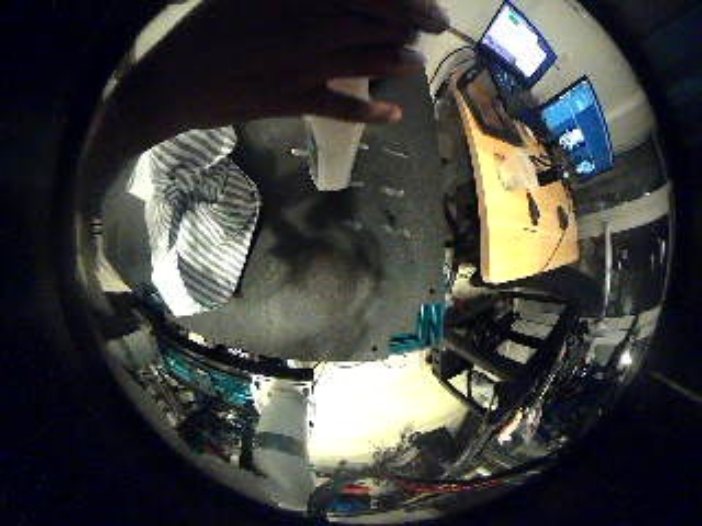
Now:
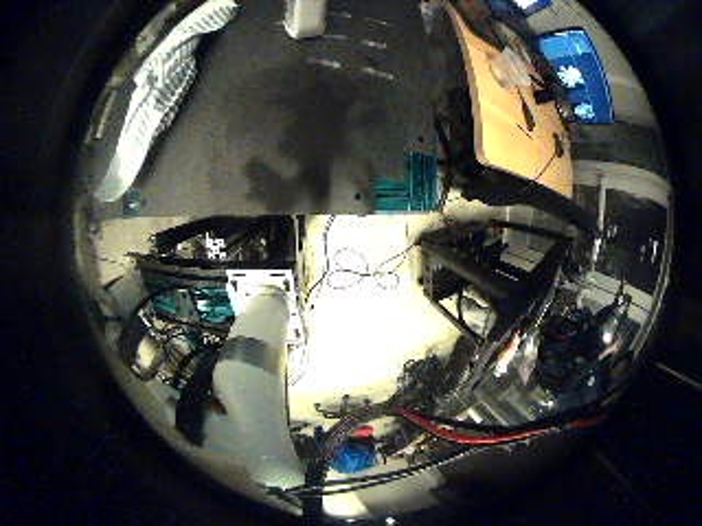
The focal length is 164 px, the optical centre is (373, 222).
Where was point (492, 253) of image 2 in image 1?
[503, 325]
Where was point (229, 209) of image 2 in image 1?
[263, 351]
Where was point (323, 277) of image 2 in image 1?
hidden
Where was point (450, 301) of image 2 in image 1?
[459, 377]
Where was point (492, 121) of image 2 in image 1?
[499, 238]
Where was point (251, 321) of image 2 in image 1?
[277, 419]
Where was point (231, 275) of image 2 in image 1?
[255, 377]
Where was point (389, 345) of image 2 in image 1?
[393, 419]
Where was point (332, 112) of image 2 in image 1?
[353, 280]
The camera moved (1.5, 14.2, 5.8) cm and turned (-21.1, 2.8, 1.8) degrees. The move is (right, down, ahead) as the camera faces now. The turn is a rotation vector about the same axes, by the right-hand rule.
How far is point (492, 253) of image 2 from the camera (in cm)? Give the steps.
Match in image 1: (503, 325)
Lens distortion: too large to triangulate
Depth ≈ 122.3 cm
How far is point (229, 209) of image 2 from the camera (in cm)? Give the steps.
Match in image 1: (263, 351)
Lens distortion: too large to triangulate
Depth ≈ 16.7 cm
